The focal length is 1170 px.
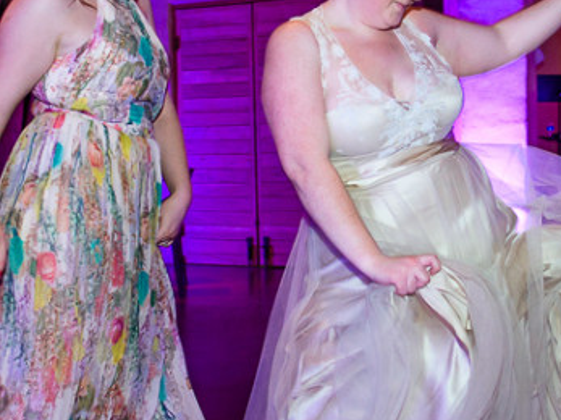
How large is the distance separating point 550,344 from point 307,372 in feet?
1.72

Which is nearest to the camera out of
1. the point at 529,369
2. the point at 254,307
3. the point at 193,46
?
the point at 529,369

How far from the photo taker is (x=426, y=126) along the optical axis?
7.99 ft

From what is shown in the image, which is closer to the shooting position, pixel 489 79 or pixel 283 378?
pixel 283 378

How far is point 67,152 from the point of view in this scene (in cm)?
252

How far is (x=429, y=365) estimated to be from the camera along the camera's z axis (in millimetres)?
2258

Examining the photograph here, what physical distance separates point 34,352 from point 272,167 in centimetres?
849

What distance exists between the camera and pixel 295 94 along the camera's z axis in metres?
2.35

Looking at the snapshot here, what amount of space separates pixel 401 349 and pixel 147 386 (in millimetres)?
721

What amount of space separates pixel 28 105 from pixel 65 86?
145 inches

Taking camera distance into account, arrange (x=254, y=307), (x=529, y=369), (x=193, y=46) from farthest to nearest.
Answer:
(x=193, y=46) > (x=254, y=307) > (x=529, y=369)

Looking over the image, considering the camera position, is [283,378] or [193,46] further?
[193,46]

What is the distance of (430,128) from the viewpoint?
8.02ft

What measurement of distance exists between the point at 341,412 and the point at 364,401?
54 mm

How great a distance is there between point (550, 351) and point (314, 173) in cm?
64

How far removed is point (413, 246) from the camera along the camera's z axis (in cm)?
240

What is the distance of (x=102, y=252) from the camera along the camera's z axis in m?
2.54

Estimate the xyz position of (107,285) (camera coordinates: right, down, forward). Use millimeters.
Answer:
(-363, 160, 2557)

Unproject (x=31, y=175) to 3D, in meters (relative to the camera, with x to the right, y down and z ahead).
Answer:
(-0.51, -0.07, 2.51)

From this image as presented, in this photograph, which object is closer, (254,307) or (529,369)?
(529,369)

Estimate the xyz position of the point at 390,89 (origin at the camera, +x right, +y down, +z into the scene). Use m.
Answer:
(0.23, -0.25, 2.41)

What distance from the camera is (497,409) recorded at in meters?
2.17

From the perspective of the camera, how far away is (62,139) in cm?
253
